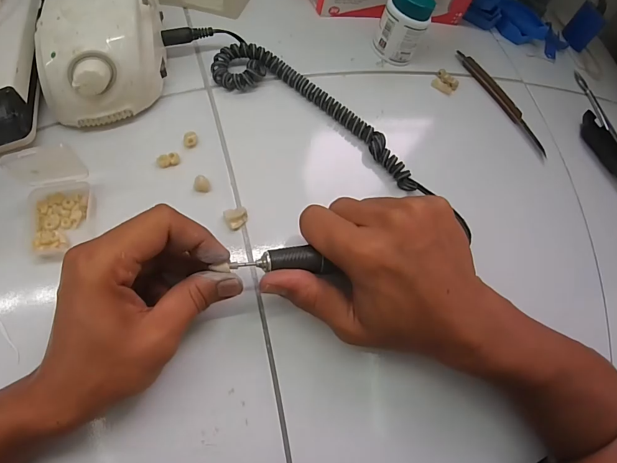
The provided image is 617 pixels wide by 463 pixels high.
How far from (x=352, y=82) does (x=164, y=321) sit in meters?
0.27

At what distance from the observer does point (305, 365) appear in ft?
0.84

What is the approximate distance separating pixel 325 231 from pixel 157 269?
115 mm

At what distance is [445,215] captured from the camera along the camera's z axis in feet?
0.79

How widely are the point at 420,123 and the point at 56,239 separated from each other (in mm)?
329

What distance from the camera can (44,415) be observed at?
158 mm

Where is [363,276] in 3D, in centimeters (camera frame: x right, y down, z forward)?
(3.2, 2.5, 21.7)

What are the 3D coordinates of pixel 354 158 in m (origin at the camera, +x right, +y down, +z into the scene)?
(0.041, -0.062, 0.322)

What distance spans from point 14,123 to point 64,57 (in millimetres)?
64

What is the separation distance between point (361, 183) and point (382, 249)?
0.11 meters

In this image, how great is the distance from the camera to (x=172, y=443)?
0.716 feet

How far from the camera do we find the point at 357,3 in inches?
14.19

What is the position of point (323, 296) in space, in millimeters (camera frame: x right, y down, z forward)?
(10, 39, 232)

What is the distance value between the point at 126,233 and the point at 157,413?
0.436ft

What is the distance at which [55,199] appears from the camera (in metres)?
0.24

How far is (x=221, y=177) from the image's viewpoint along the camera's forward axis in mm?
288

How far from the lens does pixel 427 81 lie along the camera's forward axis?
14.45 inches

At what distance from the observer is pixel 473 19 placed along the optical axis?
421 millimetres
